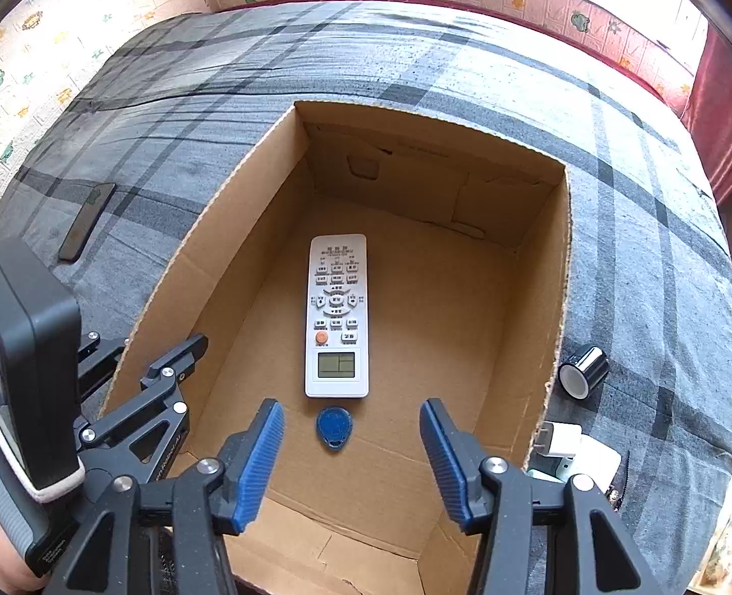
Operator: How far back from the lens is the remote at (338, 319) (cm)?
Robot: 23.2 cm
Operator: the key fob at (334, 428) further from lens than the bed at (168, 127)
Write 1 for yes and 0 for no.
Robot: 0
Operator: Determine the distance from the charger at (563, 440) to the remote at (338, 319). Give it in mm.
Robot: 203 mm
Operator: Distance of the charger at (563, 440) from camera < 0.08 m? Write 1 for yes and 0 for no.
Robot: 0
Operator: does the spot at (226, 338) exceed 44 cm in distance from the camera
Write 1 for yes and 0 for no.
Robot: 0
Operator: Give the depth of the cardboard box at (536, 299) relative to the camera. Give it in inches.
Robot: 7.1 in
